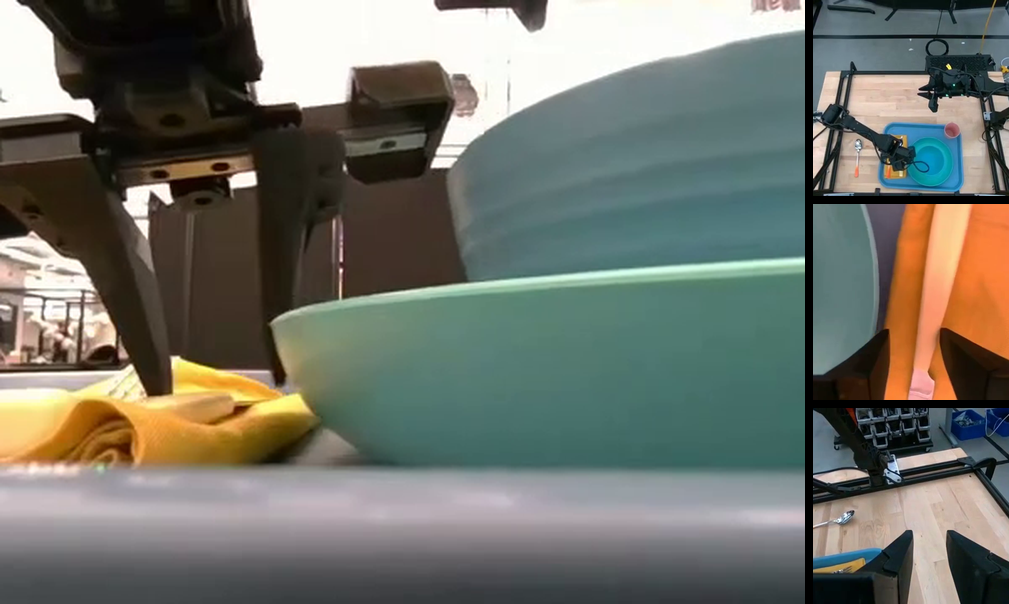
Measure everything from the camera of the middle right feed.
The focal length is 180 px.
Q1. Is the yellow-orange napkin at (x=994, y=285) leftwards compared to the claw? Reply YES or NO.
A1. NO

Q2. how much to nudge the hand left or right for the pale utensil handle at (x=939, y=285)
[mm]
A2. Around 15mm right.

